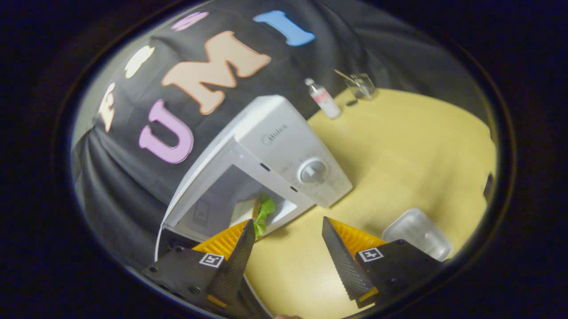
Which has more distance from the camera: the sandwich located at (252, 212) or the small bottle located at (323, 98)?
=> the small bottle
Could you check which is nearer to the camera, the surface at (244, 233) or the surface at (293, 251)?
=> the surface at (244, 233)
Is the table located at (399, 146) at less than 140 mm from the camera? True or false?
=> false
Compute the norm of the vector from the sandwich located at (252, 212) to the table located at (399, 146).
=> about 402 mm
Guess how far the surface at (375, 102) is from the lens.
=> about 419 mm
